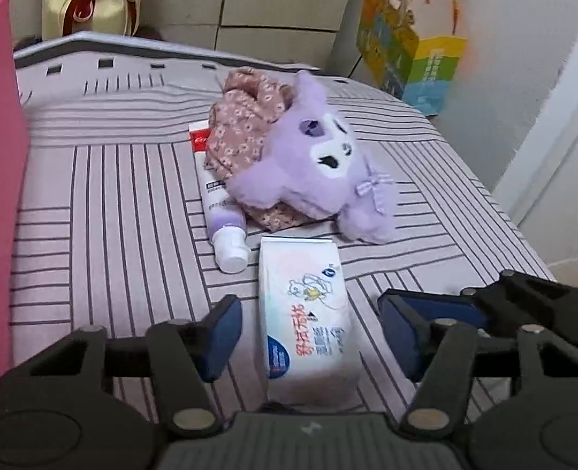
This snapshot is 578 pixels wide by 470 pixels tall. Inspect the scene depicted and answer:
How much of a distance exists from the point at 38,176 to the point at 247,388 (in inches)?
7.33

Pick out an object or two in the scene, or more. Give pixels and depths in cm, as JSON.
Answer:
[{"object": "floral cloth", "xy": [241, 126], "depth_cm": 23.6}, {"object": "toothpaste tube", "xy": [219, 201], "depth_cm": 22.4}, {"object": "tissue pack", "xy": [305, 314], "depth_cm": 18.3}, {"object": "purple plush", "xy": [321, 158], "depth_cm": 21.6}, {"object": "striped bed", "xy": [118, 212], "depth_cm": 22.2}]

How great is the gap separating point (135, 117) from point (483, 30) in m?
0.624

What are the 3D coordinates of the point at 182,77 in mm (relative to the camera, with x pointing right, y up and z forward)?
(-100, 144, 341)

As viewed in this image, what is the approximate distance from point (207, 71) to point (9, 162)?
0.780ft

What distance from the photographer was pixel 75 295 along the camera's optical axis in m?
0.180

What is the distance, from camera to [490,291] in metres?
0.179

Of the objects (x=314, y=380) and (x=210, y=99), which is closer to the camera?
(x=314, y=380)

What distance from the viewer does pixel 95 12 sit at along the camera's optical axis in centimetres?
54.9

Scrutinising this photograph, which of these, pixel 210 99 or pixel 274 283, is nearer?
pixel 274 283

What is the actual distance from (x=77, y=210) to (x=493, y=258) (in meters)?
0.289

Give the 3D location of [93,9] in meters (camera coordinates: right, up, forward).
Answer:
(-0.338, 0.374, 0.539)

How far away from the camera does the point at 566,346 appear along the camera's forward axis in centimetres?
7.8

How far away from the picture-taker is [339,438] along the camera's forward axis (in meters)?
0.058

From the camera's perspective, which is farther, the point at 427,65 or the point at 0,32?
the point at 427,65

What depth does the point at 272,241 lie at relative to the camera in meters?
0.212

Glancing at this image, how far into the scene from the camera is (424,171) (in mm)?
336

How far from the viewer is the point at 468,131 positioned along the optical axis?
2.219 ft
